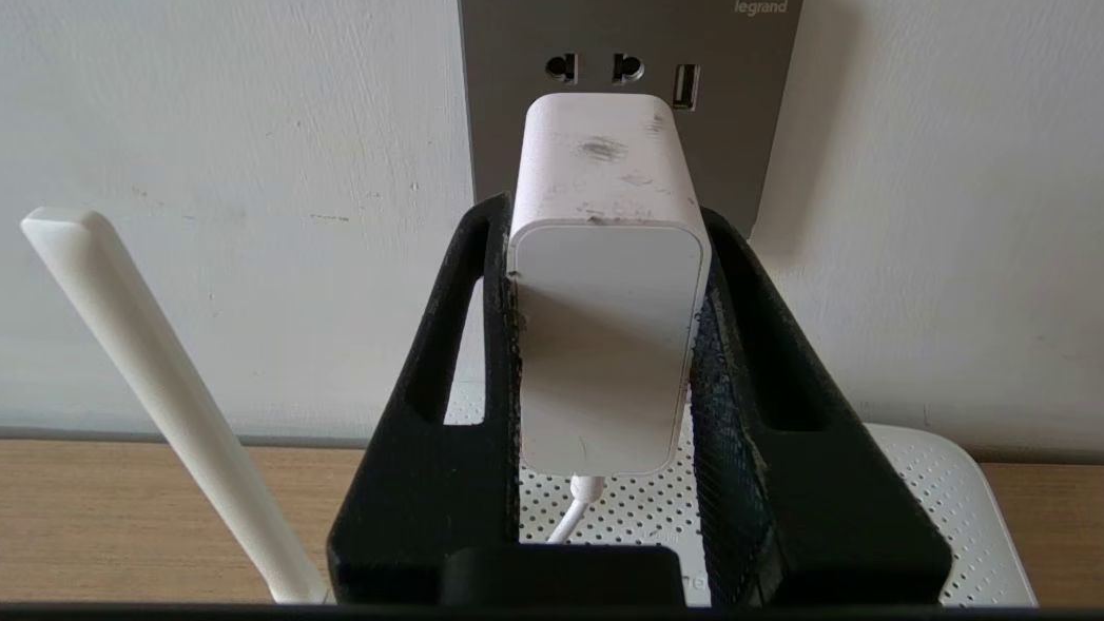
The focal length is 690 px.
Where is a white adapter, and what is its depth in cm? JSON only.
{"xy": [607, 243], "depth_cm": 9.9}
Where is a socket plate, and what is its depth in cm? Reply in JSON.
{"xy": [674, 21], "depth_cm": 16.7}
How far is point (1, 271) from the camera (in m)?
0.240
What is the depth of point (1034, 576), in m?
0.250
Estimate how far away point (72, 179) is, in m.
0.213
